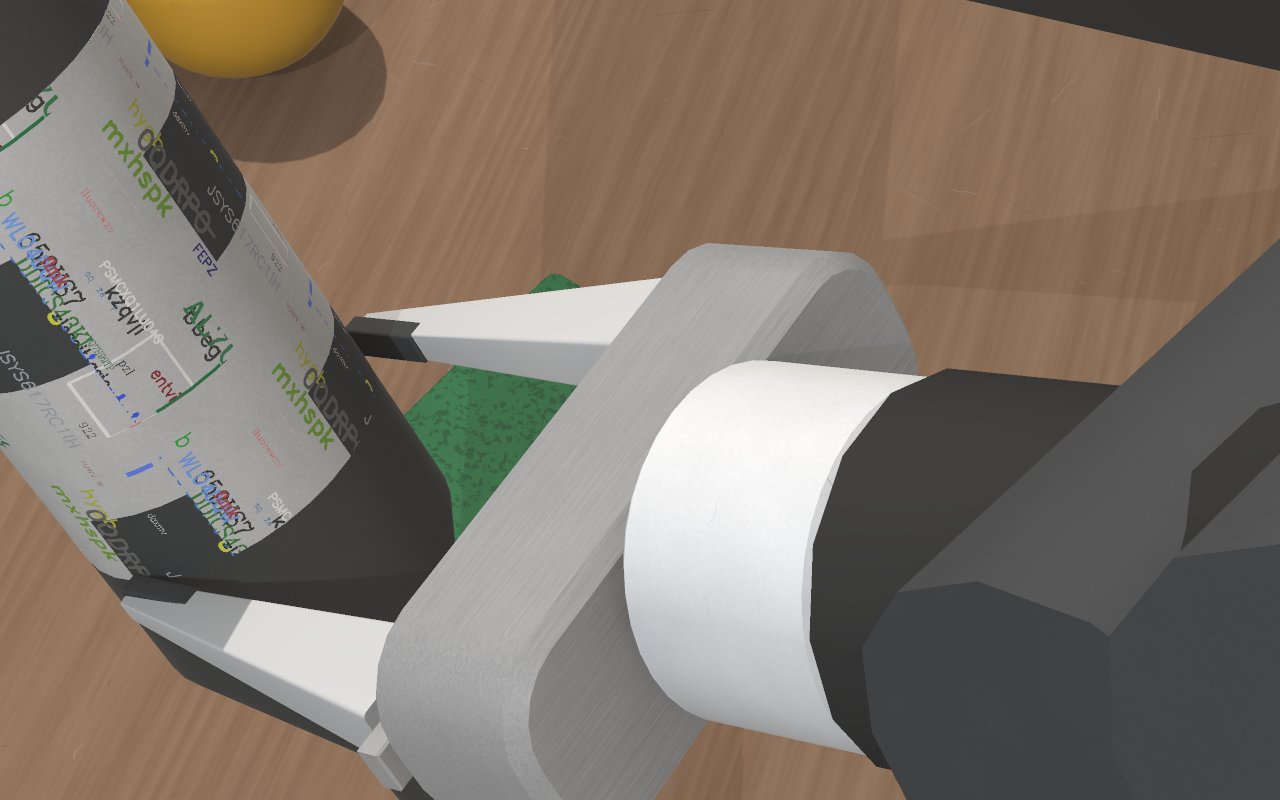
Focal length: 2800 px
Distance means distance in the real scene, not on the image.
[INFO] the spot at pixel (489,408) ↔ the spot at pixel (966,101) distance: 9.2 inches.
[INFO] the spot at pixel (201,534) / the spot at pixel (459,517) distance: 9.1 inches.
[INFO] camera-to-spot at pixel (1167,323) distance: 36.1 inches.
[INFO] the spot at pixel (1167,323) distance from the spot at pixel (489,440): 9.3 inches.
[INFO] the spot at pixel (489,440)/the spot at pixel (201,534) closer to camera: The spot at pixel (201,534).
[INFO] estimated depth of the spot at pixel (459,517): 32.3 inches.
